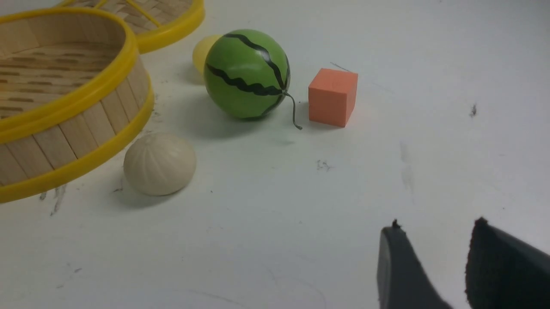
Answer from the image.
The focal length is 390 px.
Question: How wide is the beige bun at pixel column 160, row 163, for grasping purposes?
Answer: approximately 5.2 cm

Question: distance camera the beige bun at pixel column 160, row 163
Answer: approximately 28.1 cm

